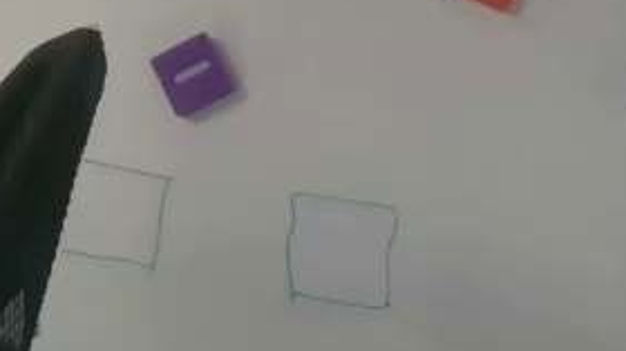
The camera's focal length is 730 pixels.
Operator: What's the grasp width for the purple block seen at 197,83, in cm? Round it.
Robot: 3
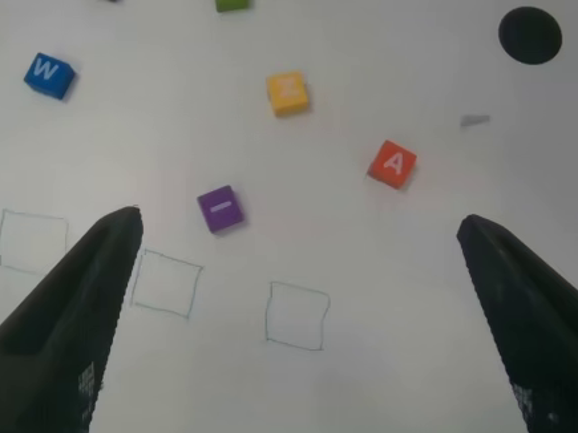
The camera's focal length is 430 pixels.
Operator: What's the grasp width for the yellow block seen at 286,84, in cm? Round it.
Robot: 3
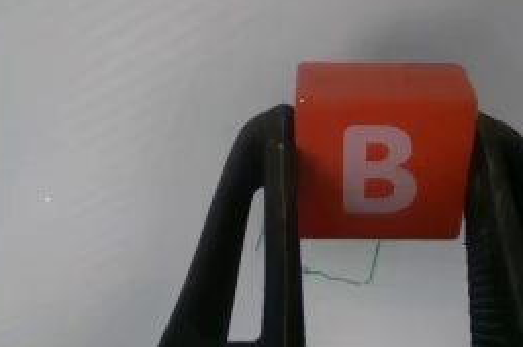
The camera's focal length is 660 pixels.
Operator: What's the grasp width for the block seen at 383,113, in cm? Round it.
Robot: 3
